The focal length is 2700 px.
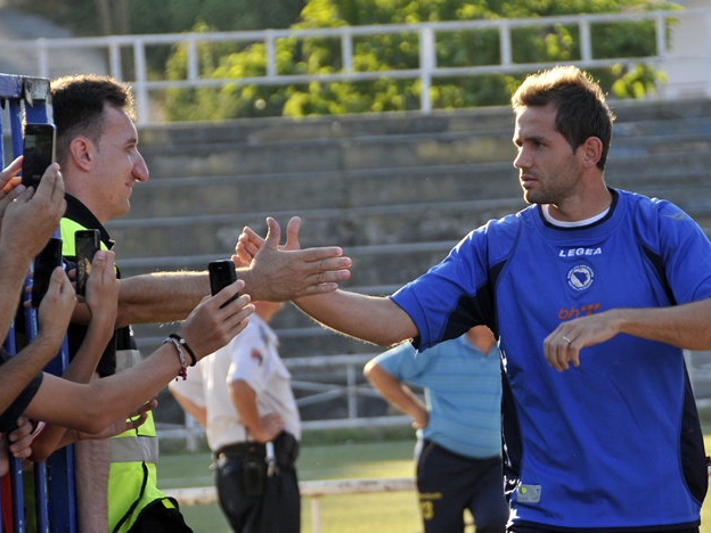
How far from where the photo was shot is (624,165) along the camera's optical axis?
35.3 m

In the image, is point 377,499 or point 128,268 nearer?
point 377,499

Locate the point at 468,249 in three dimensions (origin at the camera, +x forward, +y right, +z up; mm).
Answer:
(9038, 380, 55)

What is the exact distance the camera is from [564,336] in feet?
25.5

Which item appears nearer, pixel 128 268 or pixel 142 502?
pixel 142 502

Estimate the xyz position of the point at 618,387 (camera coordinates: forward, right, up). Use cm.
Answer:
(844, 82, -38)

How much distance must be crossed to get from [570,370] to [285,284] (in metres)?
0.96

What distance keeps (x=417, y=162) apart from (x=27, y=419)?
28.4 meters

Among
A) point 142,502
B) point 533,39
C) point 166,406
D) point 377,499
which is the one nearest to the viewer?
point 142,502

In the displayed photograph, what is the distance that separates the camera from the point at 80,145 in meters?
8.79

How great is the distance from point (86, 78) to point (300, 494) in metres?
5.92

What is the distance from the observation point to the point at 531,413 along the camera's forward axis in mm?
8582

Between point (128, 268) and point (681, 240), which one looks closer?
point (681, 240)

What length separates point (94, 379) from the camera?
7.91m

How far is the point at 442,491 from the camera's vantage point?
47.0 ft

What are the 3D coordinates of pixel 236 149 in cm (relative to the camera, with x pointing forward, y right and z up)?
(3579, -158, 155)

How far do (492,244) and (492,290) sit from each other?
16cm

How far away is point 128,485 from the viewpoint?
845 cm

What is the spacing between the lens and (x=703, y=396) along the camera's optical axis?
30.2 metres

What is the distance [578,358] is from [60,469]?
1.61 m

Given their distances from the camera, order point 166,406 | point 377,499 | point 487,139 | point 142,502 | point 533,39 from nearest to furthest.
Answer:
point 142,502 → point 377,499 → point 166,406 → point 487,139 → point 533,39

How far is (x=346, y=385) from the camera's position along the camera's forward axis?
3017 cm

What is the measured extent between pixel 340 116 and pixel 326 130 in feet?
1.96
